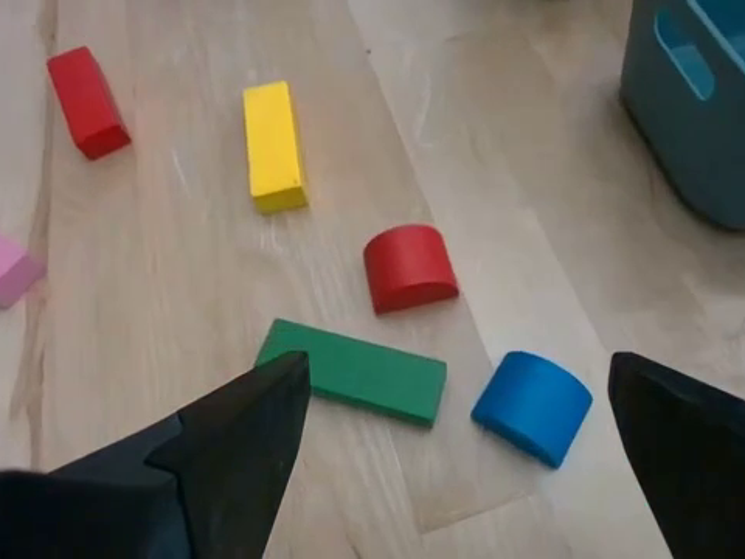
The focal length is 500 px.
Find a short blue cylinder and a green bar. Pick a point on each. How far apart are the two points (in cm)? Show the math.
Short blue cylinder: at (533, 407), depth ≈ 17.9 cm
Green bar: at (354, 373), depth ≈ 19.5 cm
Difference in the image plane ≈ 6.6 cm
Depth difference = 19.5 − 17.9 = 1.6 cm
Straight-line distance = √(difference in the image plane² + depth difference²) = √(6.6² + 1.6²) = 6.8 cm
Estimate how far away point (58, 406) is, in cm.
21.0
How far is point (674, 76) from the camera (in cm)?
20.5
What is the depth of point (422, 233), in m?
0.216
